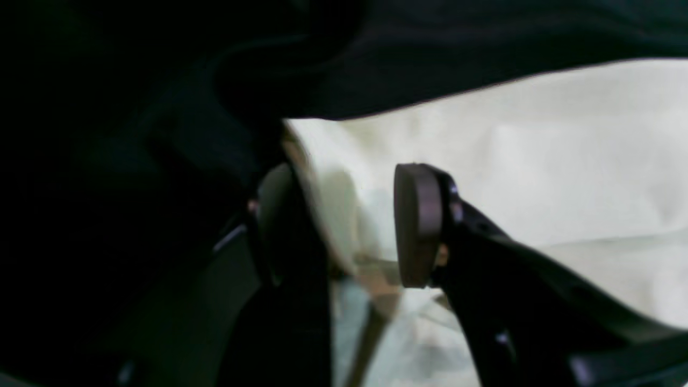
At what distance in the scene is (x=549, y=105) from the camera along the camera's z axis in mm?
146

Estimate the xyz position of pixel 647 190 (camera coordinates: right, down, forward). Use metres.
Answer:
(0.143, -0.003, 0.137)

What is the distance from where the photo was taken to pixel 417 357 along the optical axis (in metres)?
0.16

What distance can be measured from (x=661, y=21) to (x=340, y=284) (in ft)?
0.67

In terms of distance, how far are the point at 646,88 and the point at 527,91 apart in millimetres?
53

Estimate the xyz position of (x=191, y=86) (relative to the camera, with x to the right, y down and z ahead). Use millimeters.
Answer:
(-93, -64, 170)

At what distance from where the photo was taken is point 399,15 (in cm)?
16.0

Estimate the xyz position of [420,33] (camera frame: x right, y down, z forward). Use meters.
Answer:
(0.038, -0.089, 0.158)

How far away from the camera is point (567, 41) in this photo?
143 mm

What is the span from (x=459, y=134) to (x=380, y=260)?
8.0 cm

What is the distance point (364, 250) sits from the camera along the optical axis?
0.16 metres

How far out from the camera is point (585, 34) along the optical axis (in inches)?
5.57

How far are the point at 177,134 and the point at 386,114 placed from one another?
0.407 feet

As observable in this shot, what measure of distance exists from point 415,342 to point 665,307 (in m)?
0.12

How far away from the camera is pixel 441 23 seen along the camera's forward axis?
0.16 metres

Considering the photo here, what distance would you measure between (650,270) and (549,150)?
0.07 m

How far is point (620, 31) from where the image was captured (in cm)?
13.8

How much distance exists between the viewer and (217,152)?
0.583 feet
